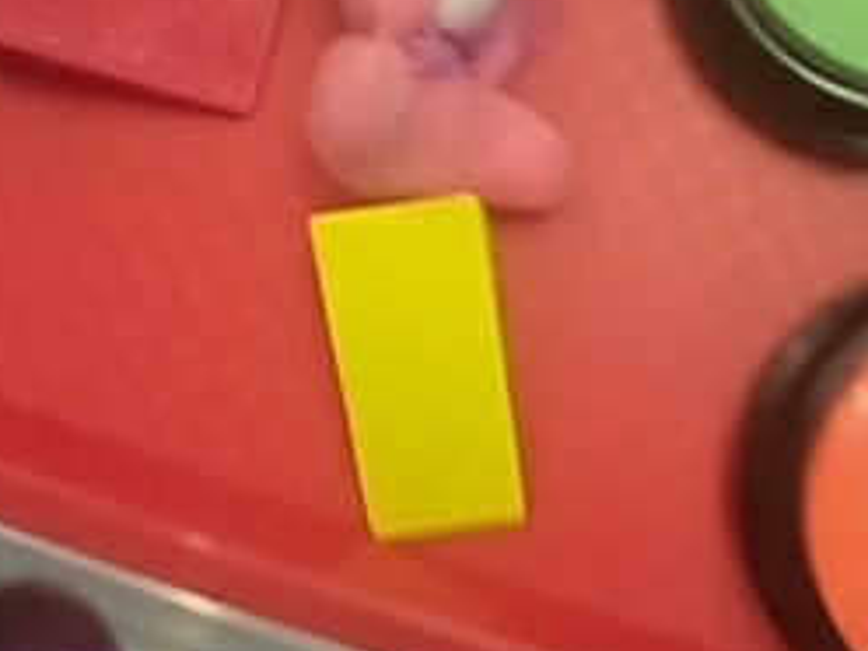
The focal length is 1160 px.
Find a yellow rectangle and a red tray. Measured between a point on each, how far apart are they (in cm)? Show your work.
Yellow rectangle: at (411, 292), depth ~ 20.3 cm
Red tray: at (43, 285), depth ~ 22.1 cm
Gap in the image plane ~ 7.4 cm
Depth gap = 22.1 - 20.3 = 1.8 cm
Total distance = sqrt(gap in the image plane**2 + depth gap**2) = sqrt(7.4**2 + 1.8**2) = 7.6 cm
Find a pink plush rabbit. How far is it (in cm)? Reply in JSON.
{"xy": [411, 117], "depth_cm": 19.1}
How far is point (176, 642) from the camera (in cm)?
21.0
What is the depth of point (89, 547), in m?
0.209
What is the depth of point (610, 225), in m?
0.224
